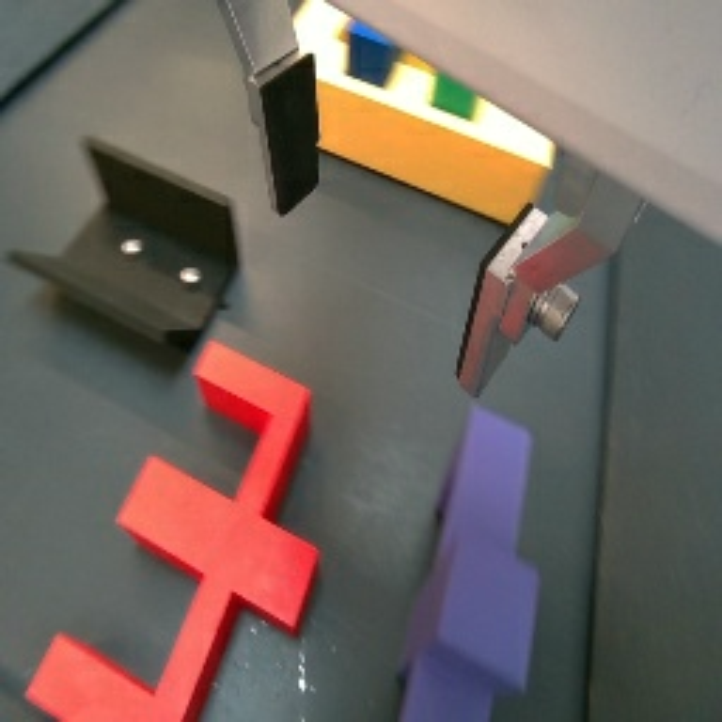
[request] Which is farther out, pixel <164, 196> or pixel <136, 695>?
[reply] pixel <164, 196>
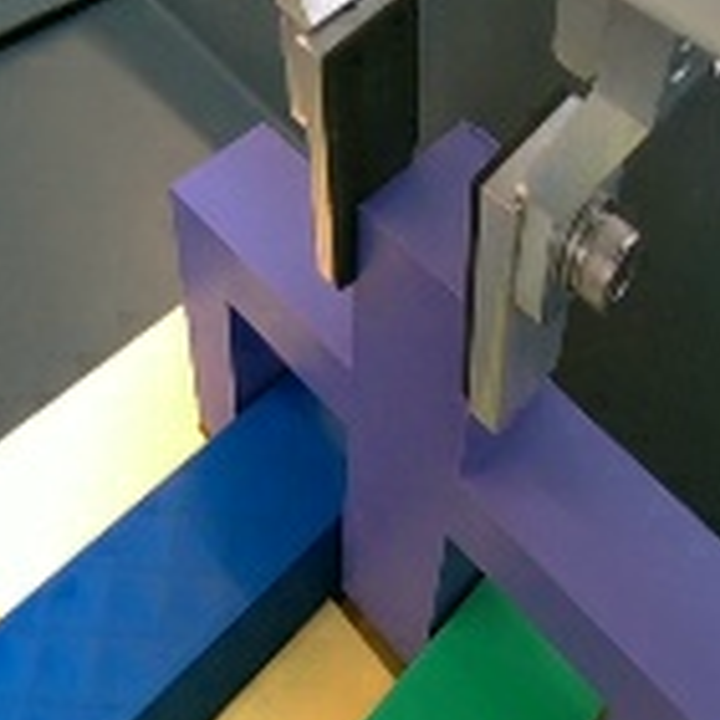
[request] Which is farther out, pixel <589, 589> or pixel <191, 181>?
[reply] pixel <191, 181>
